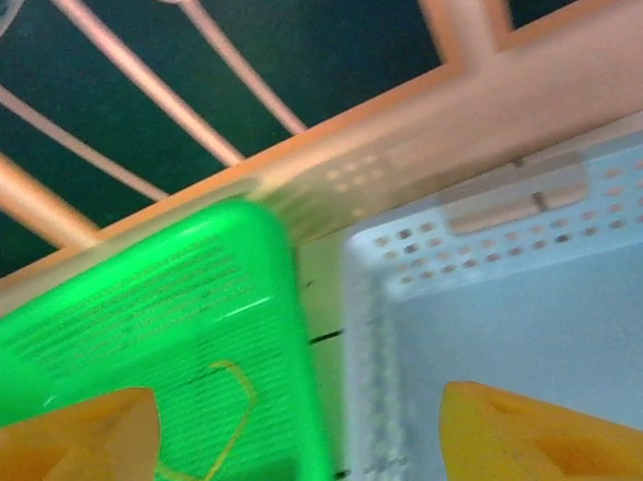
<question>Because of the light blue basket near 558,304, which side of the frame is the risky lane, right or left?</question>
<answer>right</answer>
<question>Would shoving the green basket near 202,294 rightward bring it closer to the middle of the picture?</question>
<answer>yes</answer>
